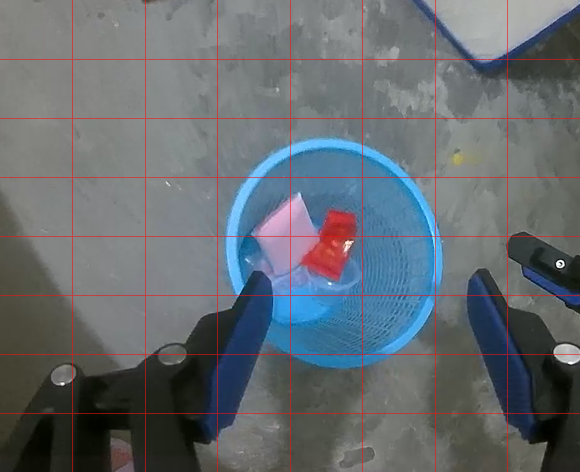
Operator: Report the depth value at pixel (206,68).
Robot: 64.8 centimetres
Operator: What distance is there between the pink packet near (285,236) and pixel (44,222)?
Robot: 38.0 centimetres
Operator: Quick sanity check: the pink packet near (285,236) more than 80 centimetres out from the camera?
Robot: nope
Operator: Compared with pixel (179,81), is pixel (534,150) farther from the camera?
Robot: yep
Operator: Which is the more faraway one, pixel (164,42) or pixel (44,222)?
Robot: pixel (164,42)
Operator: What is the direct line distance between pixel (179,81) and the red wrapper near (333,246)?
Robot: 38.2 centimetres
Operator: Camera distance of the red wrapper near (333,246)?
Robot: 58.1 centimetres
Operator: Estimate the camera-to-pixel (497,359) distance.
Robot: 8.7 centimetres
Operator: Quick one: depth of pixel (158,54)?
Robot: 62.6 centimetres
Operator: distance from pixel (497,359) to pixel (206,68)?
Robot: 68.0 centimetres
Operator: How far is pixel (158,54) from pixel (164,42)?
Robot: 2.6 centimetres
